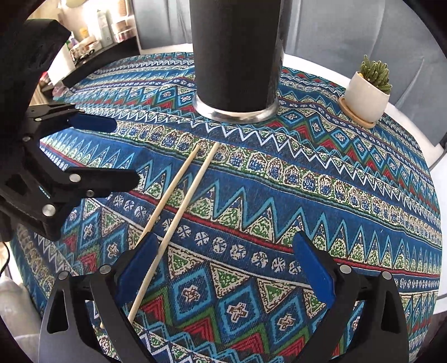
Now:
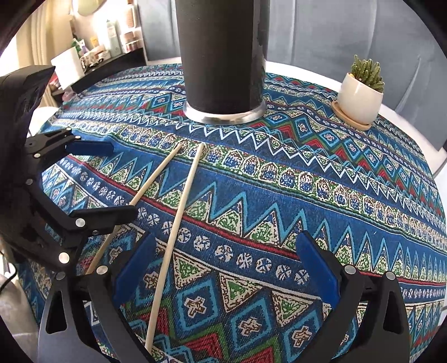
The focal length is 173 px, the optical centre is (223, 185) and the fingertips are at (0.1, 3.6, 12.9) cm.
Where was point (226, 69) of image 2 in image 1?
[246, 66]
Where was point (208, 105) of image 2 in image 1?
[222, 102]
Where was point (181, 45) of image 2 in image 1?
[194, 39]
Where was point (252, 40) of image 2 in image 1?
[275, 36]
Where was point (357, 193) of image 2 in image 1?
[366, 194]
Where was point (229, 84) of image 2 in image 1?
[247, 82]
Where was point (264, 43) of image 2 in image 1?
[284, 38]
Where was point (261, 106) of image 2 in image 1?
[275, 103]
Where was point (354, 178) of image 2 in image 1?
[364, 179]
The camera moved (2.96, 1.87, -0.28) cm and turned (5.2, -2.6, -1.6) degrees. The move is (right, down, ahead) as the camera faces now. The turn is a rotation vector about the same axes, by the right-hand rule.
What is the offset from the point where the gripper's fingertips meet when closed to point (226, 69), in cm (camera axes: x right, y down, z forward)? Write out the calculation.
In image 1: (246, 66)
Lens distortion: too large to triangulate
Depth ≈ 14.8 cm
Right of the camera ≈ 0.4 cm
Down from the camera ≈ -11.9 cm
From the fingertips = (right, down, depth) − fingertips = (0.4, -11.9, 14.8) − (0.1, 3.6, 12.9) = (0.3, -15.5, 1.9) cm
Between the fingers? no
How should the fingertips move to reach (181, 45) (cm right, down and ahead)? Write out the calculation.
In image 1: (194, 39)
Lens distortion: too large to triangulate
Depth ≈ 14.3 cm
Right of the camera ≈ -4.7 cm
Down from the camera ≈ -15.9 cm
From the fingertips = (right, down, depth) − fingertips = (-4.7, -15.9, 14.3) − (0.1, 3.6, 12.9) = (-4.8, -19.5, 1.4) cm
Between the fingers? no
